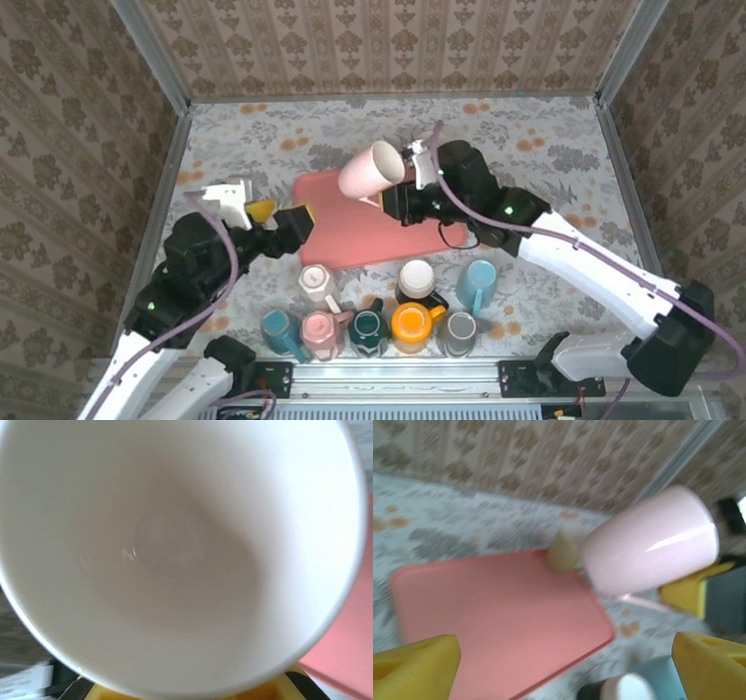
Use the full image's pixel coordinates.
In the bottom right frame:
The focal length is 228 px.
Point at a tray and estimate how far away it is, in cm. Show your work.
Pixel: (490, 619)
Edges: (402, 641), (605, 613)
Apparent size = √((605 - 402)² + (641 - 613)²) = 205 px
Actual size ≈ 38.7 cm
Depth = focal length × actual size / apparent size = 228 × 38.7 / 205 = 43.0 cm
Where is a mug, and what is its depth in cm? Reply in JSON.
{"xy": [647, 549], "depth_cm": 17.7}
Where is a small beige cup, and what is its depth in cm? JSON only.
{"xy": [565, 549], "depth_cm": 49.0}
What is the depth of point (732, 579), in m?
0.18
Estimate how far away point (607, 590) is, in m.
0.20
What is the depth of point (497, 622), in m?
0.40
